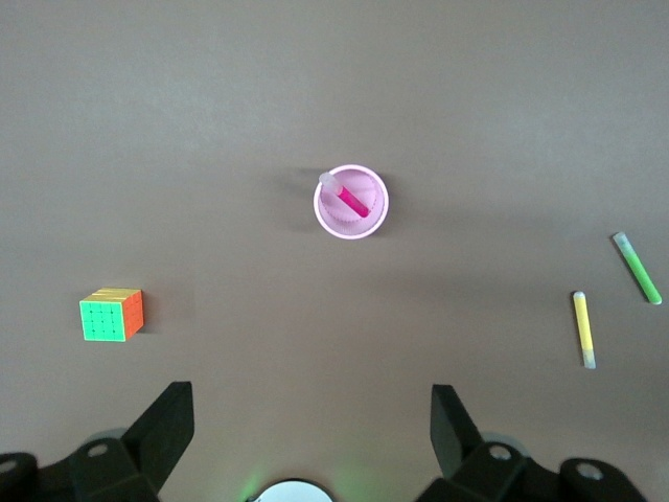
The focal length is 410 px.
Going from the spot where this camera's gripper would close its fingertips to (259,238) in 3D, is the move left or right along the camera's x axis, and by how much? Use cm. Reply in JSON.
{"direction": "left", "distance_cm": 10.4}

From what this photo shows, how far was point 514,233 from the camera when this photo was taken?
600 mm

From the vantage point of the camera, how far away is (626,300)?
62.5cm

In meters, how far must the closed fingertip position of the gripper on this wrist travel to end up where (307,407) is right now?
0.538

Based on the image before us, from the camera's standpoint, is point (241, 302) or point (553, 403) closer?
point (241, 302)

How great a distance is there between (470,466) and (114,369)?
688 millimetres

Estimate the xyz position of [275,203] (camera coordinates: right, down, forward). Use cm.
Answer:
(-8.9, -7.5, 58.7)

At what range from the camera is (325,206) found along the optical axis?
1.909 ft

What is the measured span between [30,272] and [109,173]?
203 mm

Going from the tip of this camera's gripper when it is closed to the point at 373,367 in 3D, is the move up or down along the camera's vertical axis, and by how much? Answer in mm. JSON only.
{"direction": "down", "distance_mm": 118}

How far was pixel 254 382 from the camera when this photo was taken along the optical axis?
656mm

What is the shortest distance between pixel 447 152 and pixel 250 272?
33.7 centimetres

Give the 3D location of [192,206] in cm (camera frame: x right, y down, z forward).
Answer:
(-21.0, -7.1, 58.7)

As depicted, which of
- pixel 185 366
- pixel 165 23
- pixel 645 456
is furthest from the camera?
pixel 645 456

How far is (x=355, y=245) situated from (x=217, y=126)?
10.12 inches

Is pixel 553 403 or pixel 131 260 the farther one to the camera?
pixel 553 403

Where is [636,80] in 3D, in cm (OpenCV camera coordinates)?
(40.6, -23.8, 54.6)

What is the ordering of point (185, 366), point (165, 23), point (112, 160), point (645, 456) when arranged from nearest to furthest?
point (165, 23) < point (112, 160) < point (185, 366) < point (645, 456)

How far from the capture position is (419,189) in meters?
0.583

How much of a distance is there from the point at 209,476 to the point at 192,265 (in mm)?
381

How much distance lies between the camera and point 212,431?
678 mm

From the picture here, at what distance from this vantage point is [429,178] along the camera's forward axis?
579 millimetres

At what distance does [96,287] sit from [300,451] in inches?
16.69

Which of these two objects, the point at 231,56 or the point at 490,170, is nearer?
the point at 231,56

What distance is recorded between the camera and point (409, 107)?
555 millimetres

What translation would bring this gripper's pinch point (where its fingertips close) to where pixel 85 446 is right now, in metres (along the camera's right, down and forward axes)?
(-0.055, -0.013, -0.060)

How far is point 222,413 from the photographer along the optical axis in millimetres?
670
